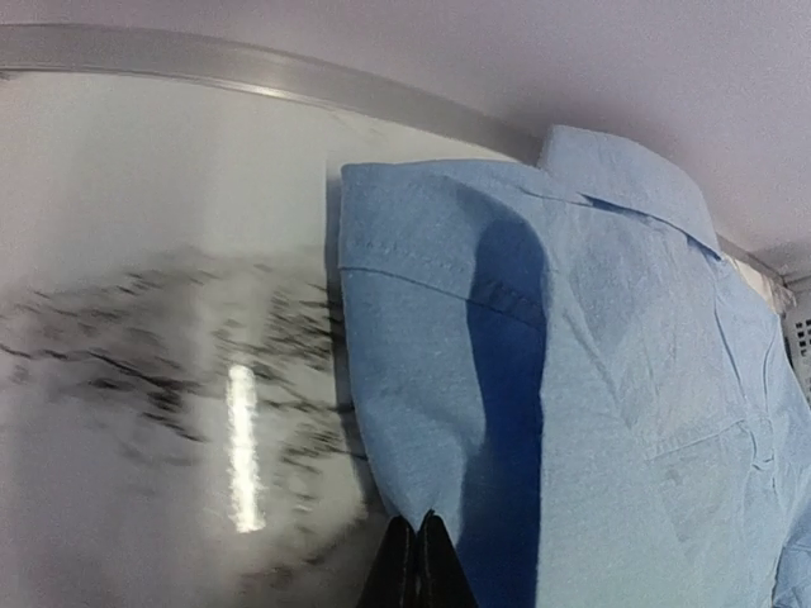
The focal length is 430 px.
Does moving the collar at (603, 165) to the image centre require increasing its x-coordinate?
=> No.
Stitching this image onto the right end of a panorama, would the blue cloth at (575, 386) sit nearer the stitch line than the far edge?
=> No.
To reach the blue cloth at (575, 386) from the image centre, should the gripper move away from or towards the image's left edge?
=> Away from.
